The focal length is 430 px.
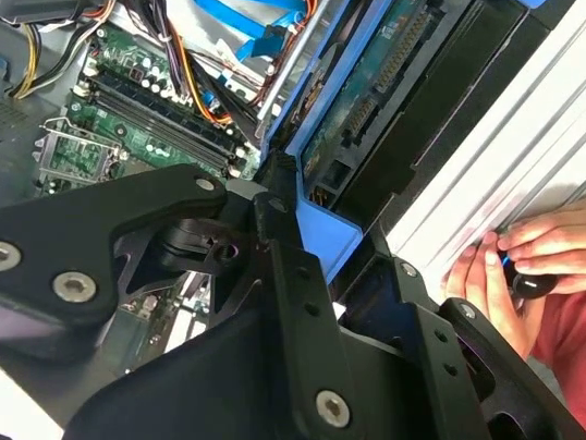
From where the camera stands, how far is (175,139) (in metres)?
0.40

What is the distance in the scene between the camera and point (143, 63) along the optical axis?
1.201ft

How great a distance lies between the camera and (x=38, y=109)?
382mm

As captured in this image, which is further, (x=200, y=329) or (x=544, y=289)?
(x=200, y=329)

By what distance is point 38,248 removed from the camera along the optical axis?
0.07m

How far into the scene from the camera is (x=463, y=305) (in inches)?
4.71

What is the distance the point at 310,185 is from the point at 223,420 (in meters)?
0.09

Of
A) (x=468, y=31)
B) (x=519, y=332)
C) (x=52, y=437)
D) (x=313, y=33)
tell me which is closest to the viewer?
(x=52, y=437)

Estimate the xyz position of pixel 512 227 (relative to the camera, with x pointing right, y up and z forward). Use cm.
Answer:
(23.2, -0.7, 45.6)

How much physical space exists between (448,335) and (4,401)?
0.264 feet

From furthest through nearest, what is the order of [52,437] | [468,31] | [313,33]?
[313,33] > [468,31] > [52,437]

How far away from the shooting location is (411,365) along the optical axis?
8.6cm

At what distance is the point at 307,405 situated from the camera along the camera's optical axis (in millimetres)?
61

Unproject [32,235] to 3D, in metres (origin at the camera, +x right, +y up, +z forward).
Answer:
(-0.042, -0.003, 0.069)

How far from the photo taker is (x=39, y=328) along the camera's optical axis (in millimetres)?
60

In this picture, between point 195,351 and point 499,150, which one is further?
point 499,150

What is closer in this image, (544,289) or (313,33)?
(313,33)

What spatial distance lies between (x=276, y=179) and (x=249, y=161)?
0.937 ft

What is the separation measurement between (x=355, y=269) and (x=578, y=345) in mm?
650

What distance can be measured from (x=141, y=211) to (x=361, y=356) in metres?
0.05

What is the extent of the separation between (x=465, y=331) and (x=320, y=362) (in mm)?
58

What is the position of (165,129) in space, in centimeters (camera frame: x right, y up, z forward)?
(-11.6, 8.3, 39.2)

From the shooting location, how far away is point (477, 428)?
0.238 ft
